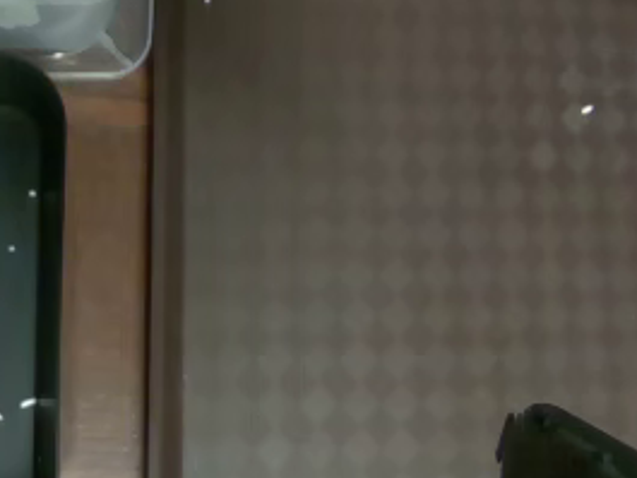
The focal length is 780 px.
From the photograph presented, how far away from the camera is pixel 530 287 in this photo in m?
0.363

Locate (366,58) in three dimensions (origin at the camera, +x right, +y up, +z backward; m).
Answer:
(0.020, 0.080, -0.349)

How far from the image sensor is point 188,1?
0.326 meters

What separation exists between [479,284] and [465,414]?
0.178 ft

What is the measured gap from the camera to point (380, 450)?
1.099 feet

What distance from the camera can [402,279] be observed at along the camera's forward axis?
345mm

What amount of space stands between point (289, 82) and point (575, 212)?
5.50 inches

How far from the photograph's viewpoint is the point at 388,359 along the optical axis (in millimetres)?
340

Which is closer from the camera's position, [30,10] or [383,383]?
[30,10]

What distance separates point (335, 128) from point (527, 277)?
0.105 metres

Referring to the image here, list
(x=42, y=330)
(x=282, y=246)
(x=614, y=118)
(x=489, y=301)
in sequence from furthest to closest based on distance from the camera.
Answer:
(x=614, y=118) → (x=489, y=301) → (x=282, y=246) → (x=42, y=330)

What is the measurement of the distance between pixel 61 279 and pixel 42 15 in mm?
104

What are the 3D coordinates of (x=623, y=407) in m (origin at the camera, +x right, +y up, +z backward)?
(0.126, -0.070, -0.370)

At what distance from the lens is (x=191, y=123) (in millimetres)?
322

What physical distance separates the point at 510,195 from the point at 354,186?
71 millimetres

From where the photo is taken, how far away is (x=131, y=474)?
0.304 m

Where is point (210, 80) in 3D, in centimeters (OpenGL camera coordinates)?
(-4.6, 6.7, -32.6)

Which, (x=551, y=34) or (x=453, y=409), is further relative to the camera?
(x=551, y=34)

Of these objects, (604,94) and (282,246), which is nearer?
(282,246)

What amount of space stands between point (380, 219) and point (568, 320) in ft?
0.305

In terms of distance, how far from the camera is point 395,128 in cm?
35.0

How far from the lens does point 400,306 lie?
343 mm

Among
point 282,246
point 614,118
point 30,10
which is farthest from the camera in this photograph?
point 614,118
